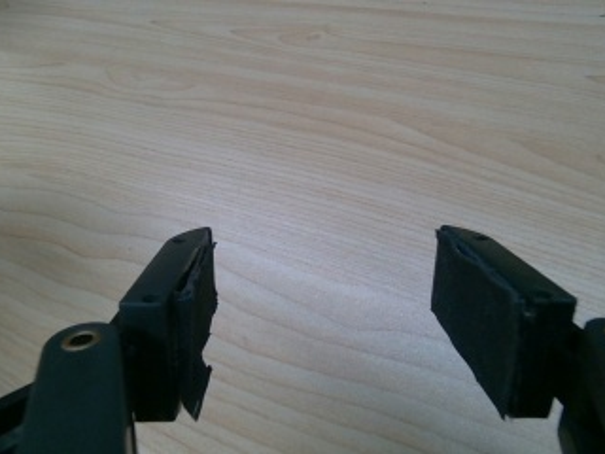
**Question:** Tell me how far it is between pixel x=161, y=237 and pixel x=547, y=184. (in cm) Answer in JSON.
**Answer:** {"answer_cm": 17.6}

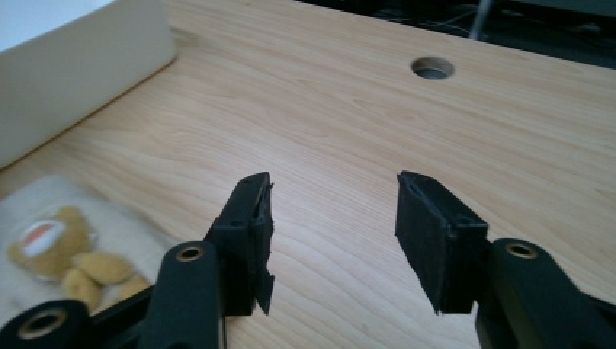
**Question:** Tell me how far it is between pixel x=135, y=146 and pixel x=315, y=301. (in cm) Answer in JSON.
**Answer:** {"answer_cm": 23.5}

